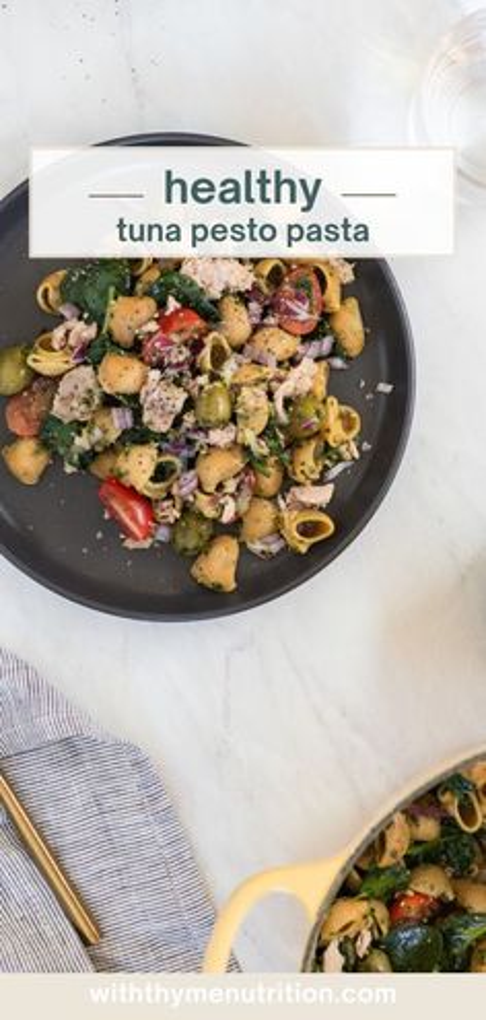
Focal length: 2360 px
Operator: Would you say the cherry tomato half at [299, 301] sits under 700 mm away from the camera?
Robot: No.
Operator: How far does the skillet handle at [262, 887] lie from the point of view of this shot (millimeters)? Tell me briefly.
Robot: Maybe 1046 mm.
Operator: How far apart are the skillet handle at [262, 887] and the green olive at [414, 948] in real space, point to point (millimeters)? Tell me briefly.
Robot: 108 mm
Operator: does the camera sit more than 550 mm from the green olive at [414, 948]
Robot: Yes.
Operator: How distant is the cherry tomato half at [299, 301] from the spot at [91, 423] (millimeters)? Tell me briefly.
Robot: That's roughly 116 mm.
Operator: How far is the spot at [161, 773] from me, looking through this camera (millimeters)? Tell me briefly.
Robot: 1176 mm from the camera.
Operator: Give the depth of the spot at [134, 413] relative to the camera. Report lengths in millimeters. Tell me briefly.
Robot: It's 1135 mm away.
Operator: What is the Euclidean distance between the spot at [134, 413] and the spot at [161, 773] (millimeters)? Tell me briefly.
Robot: It comes to 183 mm.
